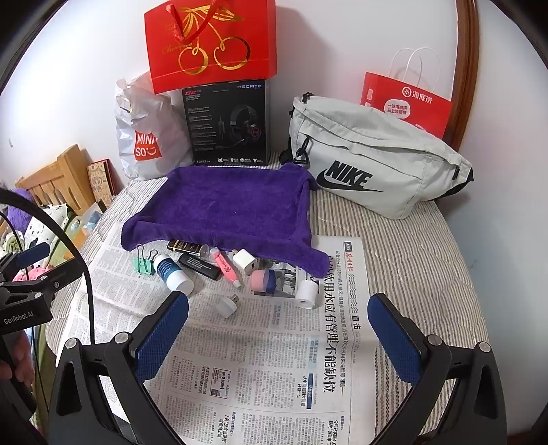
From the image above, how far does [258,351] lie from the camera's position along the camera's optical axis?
0.236 m

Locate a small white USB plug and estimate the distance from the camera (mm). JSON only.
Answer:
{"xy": [228, 305], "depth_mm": 266}

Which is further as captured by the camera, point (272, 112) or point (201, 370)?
point (272, 112)

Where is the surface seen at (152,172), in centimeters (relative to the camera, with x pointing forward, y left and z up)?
(49.7, 35.2, 17.0)

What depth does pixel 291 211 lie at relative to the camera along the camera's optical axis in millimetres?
414

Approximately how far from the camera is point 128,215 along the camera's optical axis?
424 millimetres

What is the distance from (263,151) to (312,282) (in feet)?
1.202

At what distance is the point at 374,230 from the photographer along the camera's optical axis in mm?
388

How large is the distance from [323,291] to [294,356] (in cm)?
10.8

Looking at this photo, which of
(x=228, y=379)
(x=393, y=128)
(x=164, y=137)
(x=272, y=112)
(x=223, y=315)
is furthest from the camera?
(x=272, y=112)

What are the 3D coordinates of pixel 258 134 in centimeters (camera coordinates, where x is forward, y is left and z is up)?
(47.9, 5.0, 24.3)

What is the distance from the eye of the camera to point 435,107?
0.350m

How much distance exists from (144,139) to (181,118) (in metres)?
0.116

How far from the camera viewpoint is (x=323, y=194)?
461 millimetres

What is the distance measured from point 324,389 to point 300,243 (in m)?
0.210

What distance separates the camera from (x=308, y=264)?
316 mm

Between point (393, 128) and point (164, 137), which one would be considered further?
point (164, 137)

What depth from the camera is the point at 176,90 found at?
441 mm
